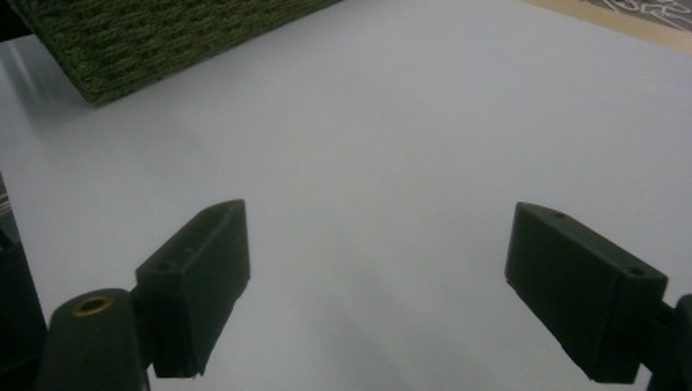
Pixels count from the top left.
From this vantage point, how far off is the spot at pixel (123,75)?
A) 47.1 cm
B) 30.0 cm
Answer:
B
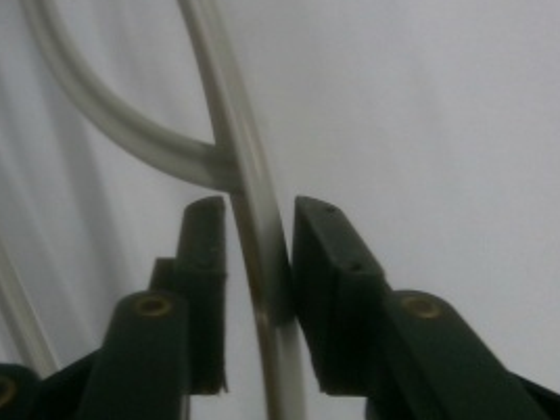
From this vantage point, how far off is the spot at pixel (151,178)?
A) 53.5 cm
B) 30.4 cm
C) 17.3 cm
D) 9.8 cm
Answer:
C
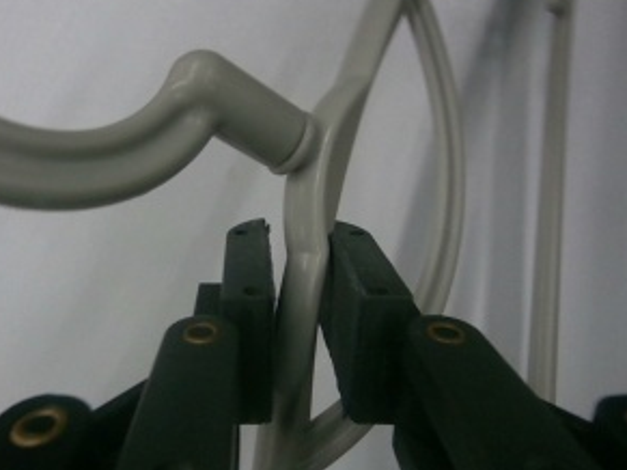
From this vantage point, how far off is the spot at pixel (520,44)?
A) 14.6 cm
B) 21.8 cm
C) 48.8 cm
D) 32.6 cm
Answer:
B
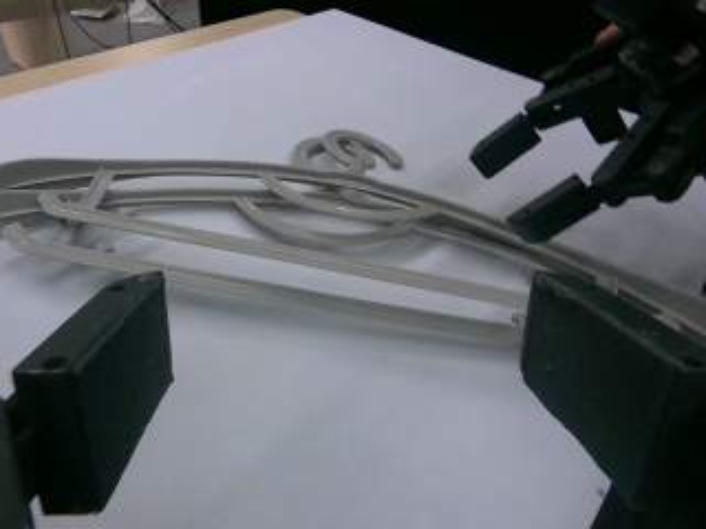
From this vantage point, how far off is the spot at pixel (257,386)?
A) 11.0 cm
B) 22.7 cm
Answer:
B
